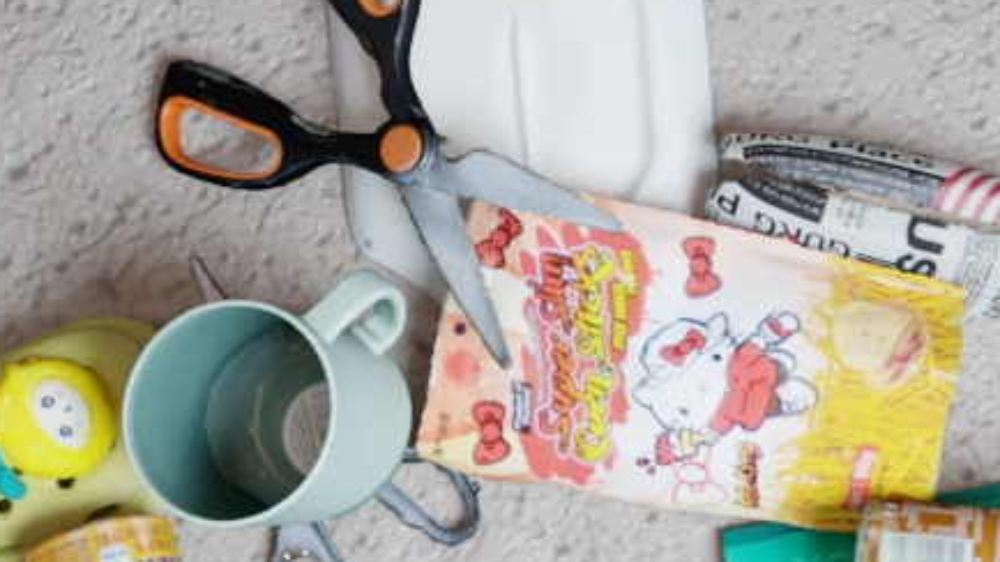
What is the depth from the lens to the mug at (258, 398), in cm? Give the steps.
Edge pixels: (121, 409), (413, 409)
Physical size across the line of sight ≈ 11.3 cm
Size in pixels = 413 - 121 = 292 px
Focal length ≈ 2110 px
Depth = focal length * physical size / size in pixels = 2110 * 11.3 / 292 = 81.7 cm
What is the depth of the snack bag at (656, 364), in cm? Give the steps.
Edge pixels: (438, 322), (950, 405)
Physical size across the line of sight ≈ 20.9 cm
Size in pixels = sqrt((950 - 438)^2 + (405 - 322)^2) = 519 px
Depth = focal length * physical size / size in pixels = 2110 * 20.9 / 519 = 85.0 cm
